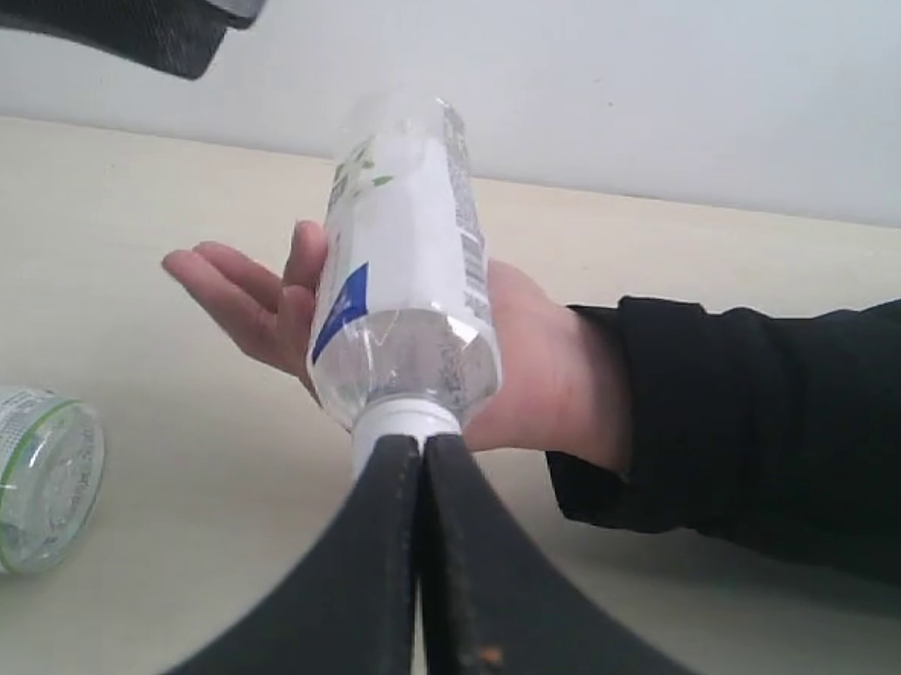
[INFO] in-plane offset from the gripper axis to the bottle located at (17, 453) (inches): left by 6, down by 3
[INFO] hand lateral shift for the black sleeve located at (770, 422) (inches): right by 5
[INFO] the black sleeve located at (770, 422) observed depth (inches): 10
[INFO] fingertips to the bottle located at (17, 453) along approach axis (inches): 5
